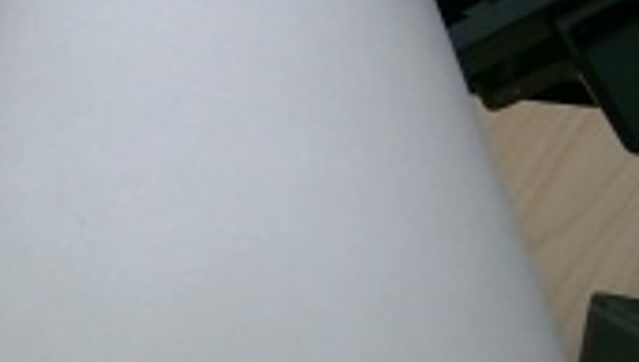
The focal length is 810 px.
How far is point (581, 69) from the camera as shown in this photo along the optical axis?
0.525 ft

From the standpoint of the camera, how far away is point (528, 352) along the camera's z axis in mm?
69

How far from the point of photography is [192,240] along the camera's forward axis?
6.0cm

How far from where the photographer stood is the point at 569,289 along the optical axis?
0.876ft

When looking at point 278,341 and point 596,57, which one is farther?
point 596,57

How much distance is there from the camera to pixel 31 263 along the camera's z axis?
61 millimetres

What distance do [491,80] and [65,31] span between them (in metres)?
0.106

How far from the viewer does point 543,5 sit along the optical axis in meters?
0.152

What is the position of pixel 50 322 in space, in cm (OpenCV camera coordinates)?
(-2.0, 1.0, 5.7)

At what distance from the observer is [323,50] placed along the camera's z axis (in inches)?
2.99

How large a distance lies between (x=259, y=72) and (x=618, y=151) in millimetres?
305

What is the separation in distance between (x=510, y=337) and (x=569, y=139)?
1.010 feet

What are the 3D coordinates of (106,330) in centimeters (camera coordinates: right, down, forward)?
(-1.5, 1.1, 5.6)

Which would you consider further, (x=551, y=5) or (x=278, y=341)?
(x=551, y=5)

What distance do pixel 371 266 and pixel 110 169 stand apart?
0.073ft

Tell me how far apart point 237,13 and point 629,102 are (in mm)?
102

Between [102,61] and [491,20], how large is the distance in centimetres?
9.5

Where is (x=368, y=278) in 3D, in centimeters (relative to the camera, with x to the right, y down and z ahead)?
(0.3, 0.7, 6.3)

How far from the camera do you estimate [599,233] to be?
0.297 m

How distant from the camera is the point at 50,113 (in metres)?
0.070

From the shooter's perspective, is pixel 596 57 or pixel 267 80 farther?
pixel 596 57
